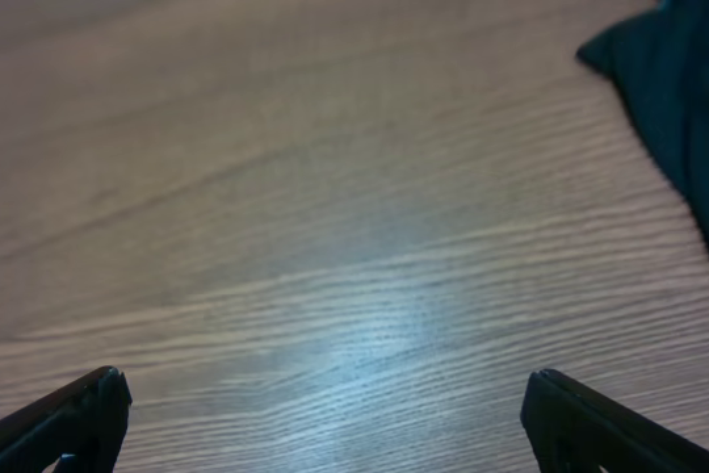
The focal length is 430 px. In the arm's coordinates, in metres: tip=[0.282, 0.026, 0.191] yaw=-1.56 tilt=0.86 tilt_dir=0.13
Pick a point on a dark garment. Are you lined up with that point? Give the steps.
Dark garment: pixel (672, 57)
Where the gripper would land if lowered straight down: (369, 413)
Error right in the picture ≈ 0.248 m
Error up in the picture ≈ 0.257 m
Picture right, in the arm's axes = (cos(yaw), sin(yaw)) = (cos(-1.56), sin(-1.56)) = (0.011, -1.000)
Picture up, in the arm's axes = (-sin(yaw), cos(yaw)) = (1.000, 0.011)
Move = error right × picture right + error up × picture up = 0.248 × (0.011, -1.000) + 0.257 × (1.000, 0.011) = (0.260, -0.245) m
New position = tip + move = (0.282, 0.026) + (0.260, -0.245) = (0.542, -0.219) m
Length of the move = √(0.260² + (-0.245)²) = 0.357 m
Lined up (within 0.02 m)? 0.357 ≥ 0.02, so no
